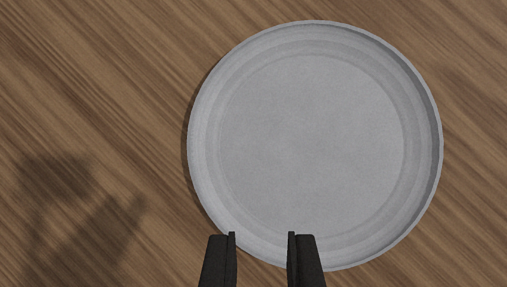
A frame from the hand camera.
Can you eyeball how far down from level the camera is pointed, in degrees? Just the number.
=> 77
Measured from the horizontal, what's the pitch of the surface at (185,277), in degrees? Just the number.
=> 0
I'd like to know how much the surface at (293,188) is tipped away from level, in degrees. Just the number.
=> 0
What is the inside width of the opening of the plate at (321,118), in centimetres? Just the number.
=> 21
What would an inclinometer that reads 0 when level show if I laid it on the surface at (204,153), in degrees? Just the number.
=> 23
